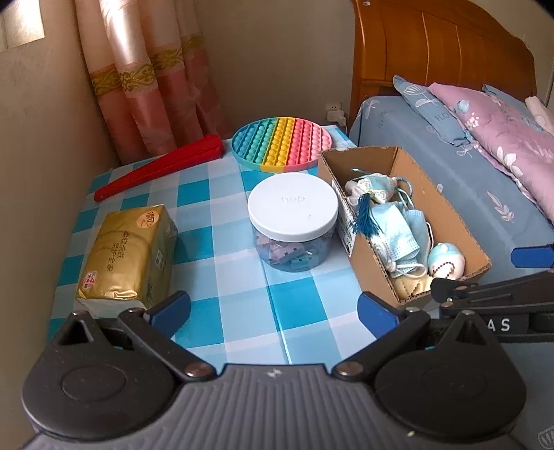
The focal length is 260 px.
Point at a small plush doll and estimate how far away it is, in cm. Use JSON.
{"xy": [447, 261], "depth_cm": 23.3}
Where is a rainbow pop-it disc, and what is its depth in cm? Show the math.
Pixel: (276, 144)
Endpoints: (232, 149), (331, 139)
Size in the image = √((331 − 232)² + (149 − 139)²) = 100 px
Physical size ≈ 19.2 cm
Depth = focal length × physical size / size in the image = 260 × 19.2 / 100 = 49.9 cm
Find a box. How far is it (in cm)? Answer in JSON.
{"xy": [130, 261], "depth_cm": 24.6}
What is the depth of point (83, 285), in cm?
22.7
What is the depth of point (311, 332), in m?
0.25
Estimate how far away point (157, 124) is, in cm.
50.6
